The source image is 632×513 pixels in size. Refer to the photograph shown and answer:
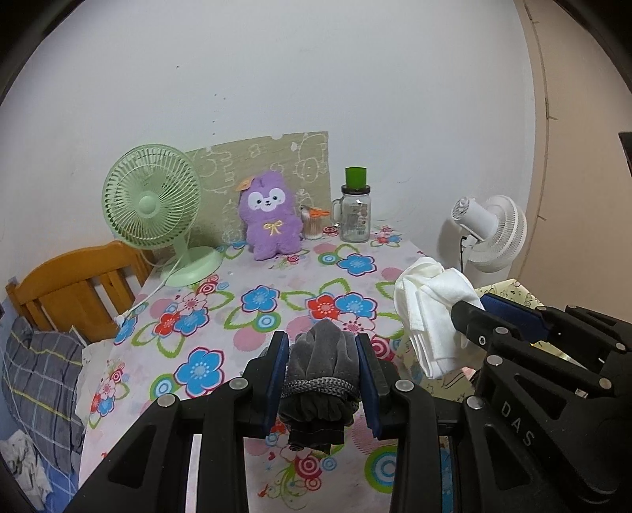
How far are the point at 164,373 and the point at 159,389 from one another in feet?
0.102

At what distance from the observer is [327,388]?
0.296 feet

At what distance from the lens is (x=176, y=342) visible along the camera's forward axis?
0.353m

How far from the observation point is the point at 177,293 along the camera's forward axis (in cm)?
47.3

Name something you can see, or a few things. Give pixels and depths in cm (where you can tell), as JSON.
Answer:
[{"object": "green fan", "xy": [152, 205], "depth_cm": 35.3}, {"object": "floral-clothed counter", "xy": [252, 315], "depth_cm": 40.7}, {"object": "glass jar", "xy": [355, 211]}, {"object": "purple plush toy", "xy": [270, 219], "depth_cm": 54.4}, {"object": "grey glove", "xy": [320, 371], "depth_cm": 9.8}]

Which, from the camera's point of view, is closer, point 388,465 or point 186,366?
point 388,465

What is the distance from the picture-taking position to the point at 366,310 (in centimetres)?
39.9

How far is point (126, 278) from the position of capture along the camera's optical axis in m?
0.607

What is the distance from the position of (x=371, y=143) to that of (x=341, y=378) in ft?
2.268

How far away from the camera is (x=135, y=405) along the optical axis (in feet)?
0.793

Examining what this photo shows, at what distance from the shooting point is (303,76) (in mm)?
475

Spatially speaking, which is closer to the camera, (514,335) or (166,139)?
(514,335)

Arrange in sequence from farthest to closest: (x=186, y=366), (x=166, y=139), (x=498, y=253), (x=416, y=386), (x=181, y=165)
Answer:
1. (x=498, y=253)
2. (x=166, y=139)
3. (x=181, y=165)
4. (x=186, y=366)
5. (x=416, y=386)

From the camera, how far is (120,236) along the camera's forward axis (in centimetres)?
36.8

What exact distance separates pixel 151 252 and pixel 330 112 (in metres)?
0.650

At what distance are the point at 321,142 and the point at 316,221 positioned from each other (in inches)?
8.86

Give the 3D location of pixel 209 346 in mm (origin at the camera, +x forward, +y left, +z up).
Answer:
(348, 173, -112)

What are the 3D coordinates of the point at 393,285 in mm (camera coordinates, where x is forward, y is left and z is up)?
(453, -143, -18)
